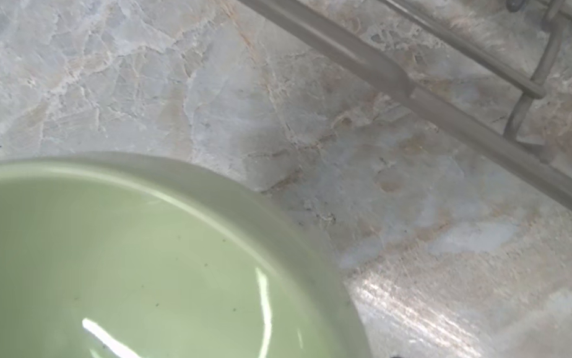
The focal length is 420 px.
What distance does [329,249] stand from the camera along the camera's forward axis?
0.621 ft

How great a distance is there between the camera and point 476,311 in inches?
6.90

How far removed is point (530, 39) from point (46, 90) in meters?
0.217

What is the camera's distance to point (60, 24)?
20.9cm

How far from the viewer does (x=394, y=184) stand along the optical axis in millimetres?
177

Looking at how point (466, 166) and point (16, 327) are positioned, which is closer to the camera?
point (16, 327)

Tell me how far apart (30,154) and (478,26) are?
21.2 cm

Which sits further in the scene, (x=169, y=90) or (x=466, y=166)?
(x=169, y=90)

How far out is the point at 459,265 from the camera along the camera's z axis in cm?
17.4

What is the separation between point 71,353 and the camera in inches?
5.28

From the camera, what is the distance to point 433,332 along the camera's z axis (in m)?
0.182

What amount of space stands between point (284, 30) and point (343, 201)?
0.074 meters

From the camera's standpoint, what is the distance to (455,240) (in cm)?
17.3

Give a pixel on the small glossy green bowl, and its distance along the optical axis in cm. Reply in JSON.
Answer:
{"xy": [62, 339], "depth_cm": 13.3}

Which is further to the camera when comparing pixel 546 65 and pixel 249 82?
pixel 249 82

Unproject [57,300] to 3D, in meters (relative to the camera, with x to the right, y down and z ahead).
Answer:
(-0.060, 0.030, 0.131)

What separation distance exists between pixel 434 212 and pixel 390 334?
0.183ft

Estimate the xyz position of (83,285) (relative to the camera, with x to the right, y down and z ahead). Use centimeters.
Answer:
(-5.4, 2.7, 13.1)
